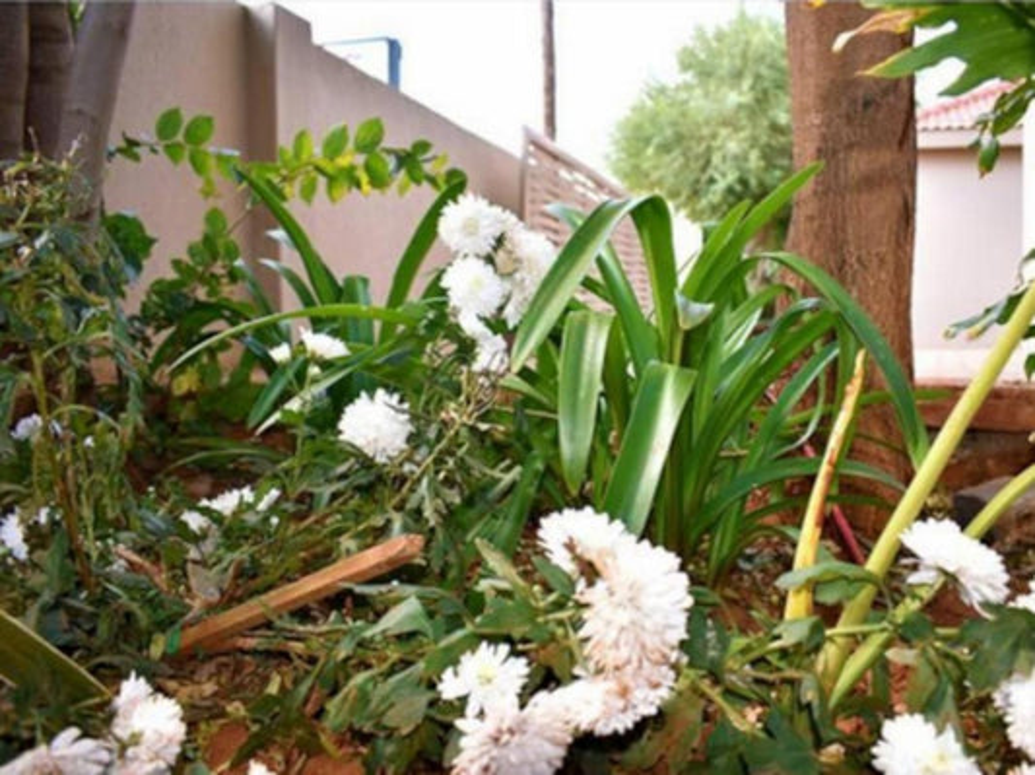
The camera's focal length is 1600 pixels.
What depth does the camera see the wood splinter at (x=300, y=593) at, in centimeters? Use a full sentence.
The wood splinter at (x=300, y=593) has a depth from the camera of 141.3 cm.
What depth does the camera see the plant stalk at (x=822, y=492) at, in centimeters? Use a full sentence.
The plant stalk at (x=822, y=492) has a depth from the camera of 143.1 cm.
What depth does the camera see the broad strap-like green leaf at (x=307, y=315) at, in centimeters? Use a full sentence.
The broad strap-like green leaf at (x=307, y=315) has a depth from the camera of 189.8 cm.
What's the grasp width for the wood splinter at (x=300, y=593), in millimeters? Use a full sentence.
The span of the wood splinter at (x=300, y=593) from edge to edge is 22 mm.
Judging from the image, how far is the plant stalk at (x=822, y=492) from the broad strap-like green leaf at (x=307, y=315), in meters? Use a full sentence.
The direct distance between the plant stalk at (x=822, y=492) and the broad strap-like green leaf at (x=307, y=315) works out to 0.724 m.
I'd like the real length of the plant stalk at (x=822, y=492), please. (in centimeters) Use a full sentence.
In real life, the plant stalk at (x=822, y=492) is about 24.9 cm long.
